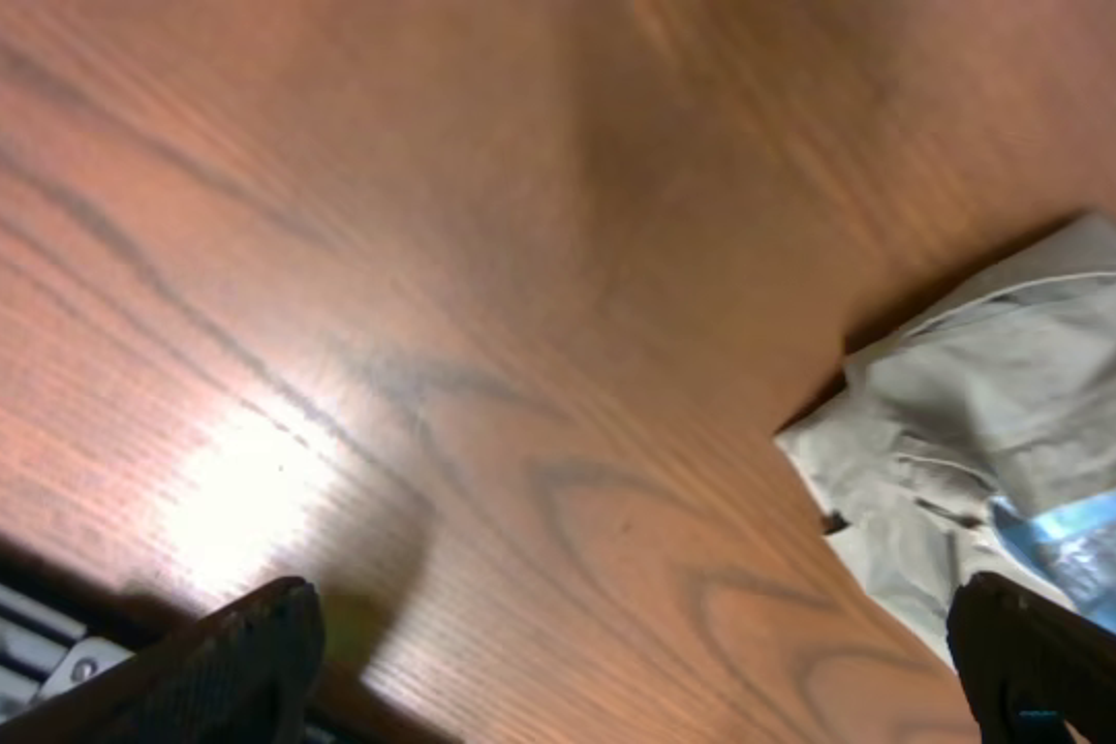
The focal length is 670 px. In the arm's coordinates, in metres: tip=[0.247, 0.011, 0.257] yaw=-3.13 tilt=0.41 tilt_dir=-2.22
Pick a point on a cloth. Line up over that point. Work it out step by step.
Cloth: at (1040, 447)
Where the gripper would land: (504, 366)
Error right in the picture ≈ 0.256 m
Error up in the picture ≈ -0.033 m
Picture right, in the arm's axes = (cos(yaw), sin(yaw)) = (cos(-3.13), sin(-3.13)) = (-1.000, -0.012)
Picture up, in the arm's axes = (-sin(yaw), cos(yaw)) = (0.012, -1.000)
Move = error right * picture right + error up * picture up = 0.256 * (-1.000, -0.012) + (-0.033) * (0.012, -1.000) = (-0.256, 0.030) m
Target = tip + move = (0.247, 0.011) + (-0.256, 0.030) = (-0.009, 0.041) m
Length of the move = sqrt((-0.256)^2 + 0.030^2) = 0.258 m
Lined up before moving (within 0.02 m)? 0.258 >= 0.02, so no
